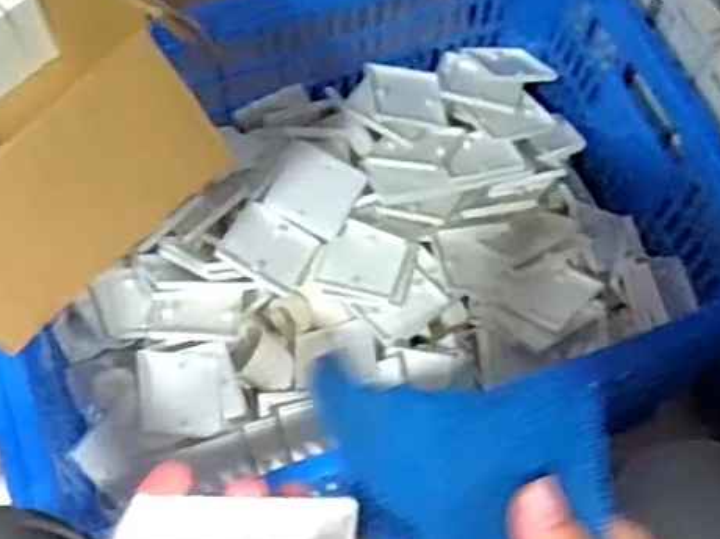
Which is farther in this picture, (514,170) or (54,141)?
(514,170)

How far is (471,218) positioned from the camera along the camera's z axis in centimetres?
97.2

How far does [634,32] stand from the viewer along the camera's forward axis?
90.2 cm

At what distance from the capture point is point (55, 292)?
663 millimetres

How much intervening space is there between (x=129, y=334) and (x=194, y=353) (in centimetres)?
6.7

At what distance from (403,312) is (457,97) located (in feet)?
0.844

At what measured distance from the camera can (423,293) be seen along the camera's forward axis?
95.9 cm

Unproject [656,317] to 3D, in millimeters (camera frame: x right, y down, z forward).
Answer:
(289, 47, 909)

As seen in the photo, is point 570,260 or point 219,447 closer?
point 219,447

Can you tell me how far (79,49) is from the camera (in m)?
0.902

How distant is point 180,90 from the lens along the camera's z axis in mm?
679

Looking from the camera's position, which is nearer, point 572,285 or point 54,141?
point 54,141

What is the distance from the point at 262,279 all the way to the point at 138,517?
599 millimetres

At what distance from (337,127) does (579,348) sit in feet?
1.188

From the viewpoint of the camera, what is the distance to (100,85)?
66.1 centimetres

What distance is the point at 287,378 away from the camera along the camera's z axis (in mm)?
939

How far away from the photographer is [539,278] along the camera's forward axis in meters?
0.972

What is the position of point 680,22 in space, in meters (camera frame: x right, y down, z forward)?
(0.321, -0.246, 0.950)

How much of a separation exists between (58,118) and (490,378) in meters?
0.477

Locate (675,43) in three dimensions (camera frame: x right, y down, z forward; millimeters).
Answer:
(323, -231, 969)

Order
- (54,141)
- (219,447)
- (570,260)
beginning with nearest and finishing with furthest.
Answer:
1. (54,141)
2. (219,447)
3. (570,260)

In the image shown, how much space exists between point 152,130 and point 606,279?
498 mm

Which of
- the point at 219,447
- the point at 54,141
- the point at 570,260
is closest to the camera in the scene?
the point at 54,141
